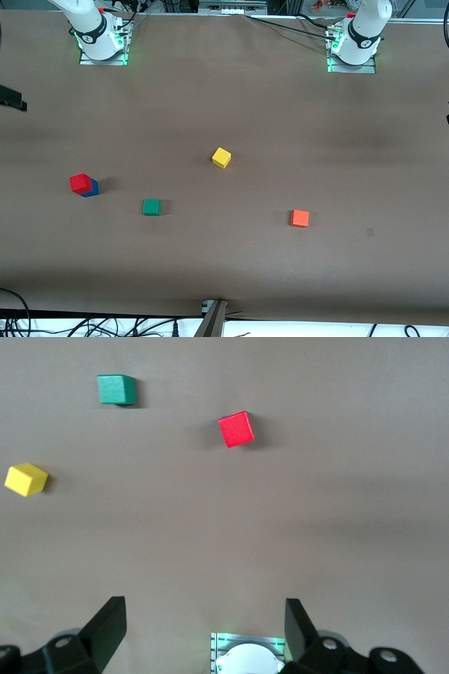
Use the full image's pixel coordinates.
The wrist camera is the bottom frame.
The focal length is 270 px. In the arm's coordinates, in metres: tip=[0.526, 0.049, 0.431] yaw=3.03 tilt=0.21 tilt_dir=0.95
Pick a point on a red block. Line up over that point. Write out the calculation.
Red block: at (236, 429)
Going straight down, the gripper lands at: (239, 474)
Gap right in the image ≈ -0.004 m
Gap up in the image ≈ 0.094 m
Image right, in the arm's axes = (cos(yaw), sin(yaw)) = (cos(3.03), sin(3.03)) = (-0.994, 0.111)
Image up, in the arm's axes = (-sin(yaw), cos(yaw)) = (-0.111, -0.994)
Move = gap right * image right + gap up * image up = -0.004 * (-0.994, 0.111) + 0.094 * (-0.111, -0.994) = (-0.006, -0.094) m
Goal = tip + move = (0.526, 0.049) + (-0.006, -0.094) = (0.520, -0.045) m
Length of the move = sqrt((-0.006)^2 + (-0.094)^2) = 0.094 m
Lined up to begin with (within 0.02 m)? 0.094 >= 0.02, so no
